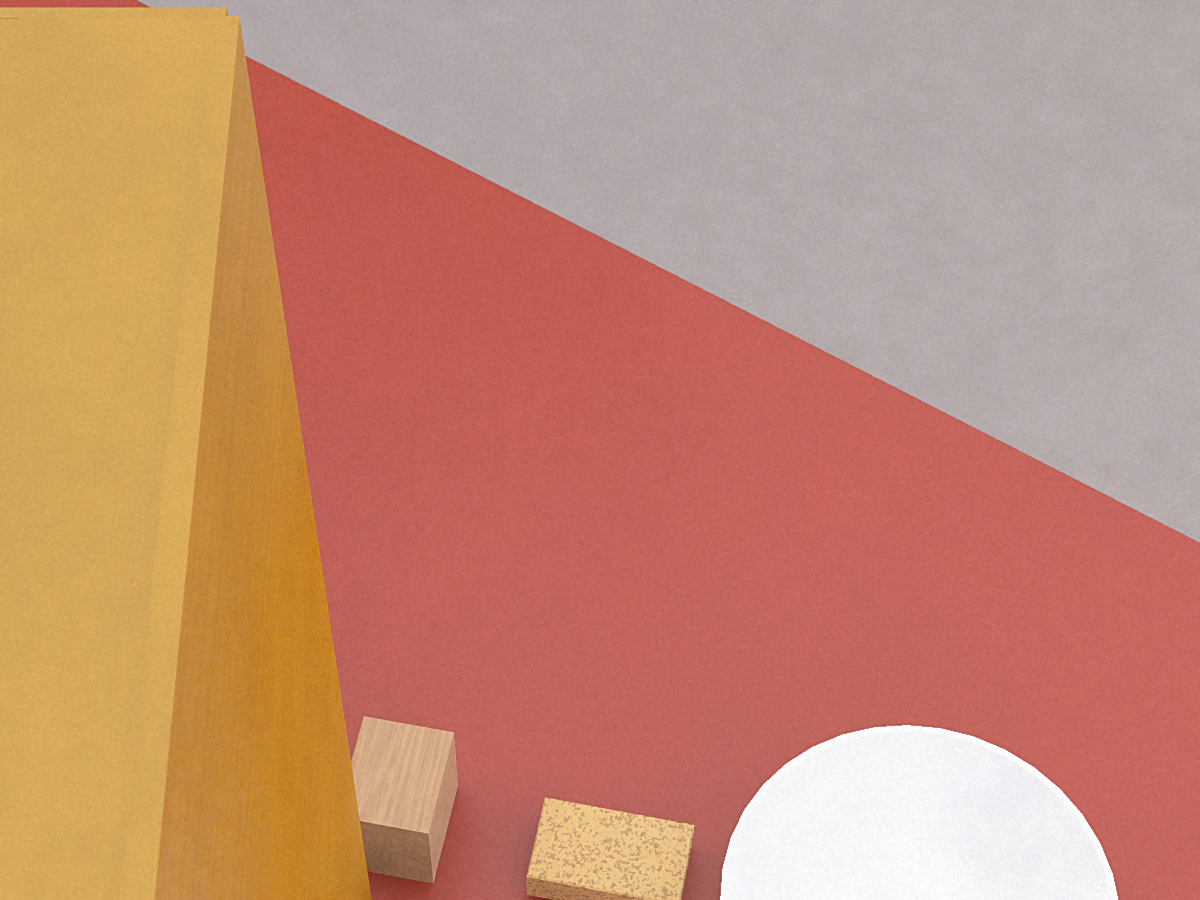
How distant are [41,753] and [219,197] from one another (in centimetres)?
15.2

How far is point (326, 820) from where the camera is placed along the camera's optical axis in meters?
0.853

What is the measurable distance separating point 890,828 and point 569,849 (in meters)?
0.146

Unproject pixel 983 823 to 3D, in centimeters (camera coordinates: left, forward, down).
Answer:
(-17.2, 108.6, 16.8)

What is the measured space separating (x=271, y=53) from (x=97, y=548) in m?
1.824

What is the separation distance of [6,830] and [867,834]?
657 millimetres

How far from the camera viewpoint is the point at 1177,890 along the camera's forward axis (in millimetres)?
1093

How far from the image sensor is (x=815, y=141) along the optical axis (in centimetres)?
224.4

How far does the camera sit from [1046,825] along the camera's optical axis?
3.503ft

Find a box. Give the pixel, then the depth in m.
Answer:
[607, 855], 1.076 m

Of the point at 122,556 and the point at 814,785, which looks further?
the point at 814,785

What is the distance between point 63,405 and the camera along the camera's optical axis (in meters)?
0.549

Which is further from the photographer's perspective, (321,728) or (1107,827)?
(1107,827)

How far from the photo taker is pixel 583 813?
1087mm

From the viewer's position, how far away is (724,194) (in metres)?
2.206

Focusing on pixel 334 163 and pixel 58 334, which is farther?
pixel 334 163

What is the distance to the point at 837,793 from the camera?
108.5 cm

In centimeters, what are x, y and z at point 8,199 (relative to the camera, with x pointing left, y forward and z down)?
(14.3, 58.3, -6.0)
